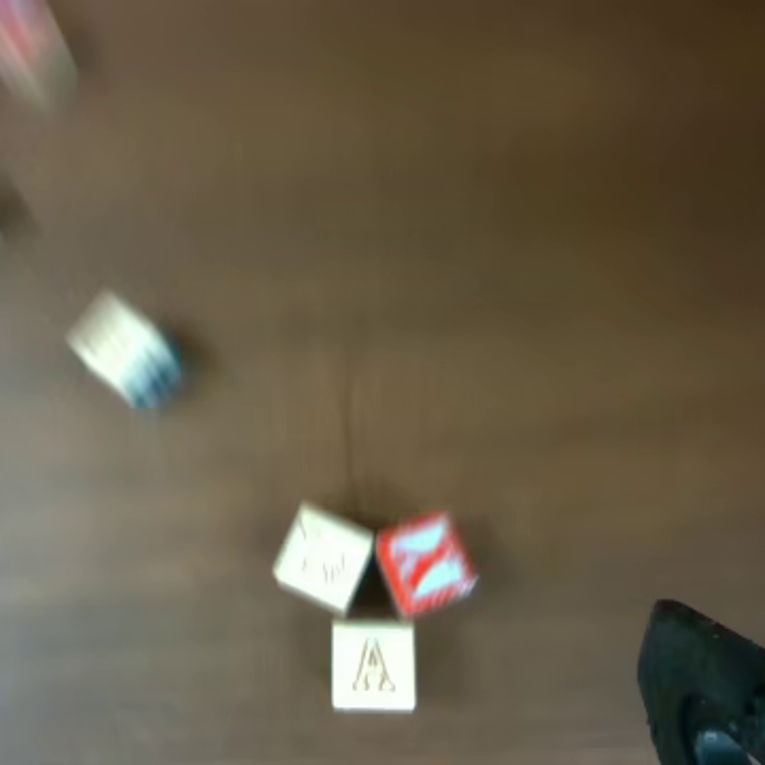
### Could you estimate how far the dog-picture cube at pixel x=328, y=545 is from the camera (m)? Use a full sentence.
The camera sees the dog-picture cube at pixel x=328, y=545 at a depth of 0.265 m.

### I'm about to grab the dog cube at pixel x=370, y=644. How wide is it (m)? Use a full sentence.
Width-wise, the dog cube at pixel x=370, y=644 comes in at 0.030 m.

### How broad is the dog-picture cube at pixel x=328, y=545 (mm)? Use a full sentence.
To grasp the dog-picture cube at pixel x=328, y=545, the gripper must open about 32 mm.

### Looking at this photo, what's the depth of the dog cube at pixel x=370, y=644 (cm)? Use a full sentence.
Looking through the camera, the dog cube at pixel x=370, y=644 is about 25.5 cm away.

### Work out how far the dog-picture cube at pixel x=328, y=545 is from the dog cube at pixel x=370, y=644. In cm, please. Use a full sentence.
The straight-line distance between the dog-picture cube at pixel x=328, y=545 and the dog cube at pixel x=370, y=644 is 3.9 cm.

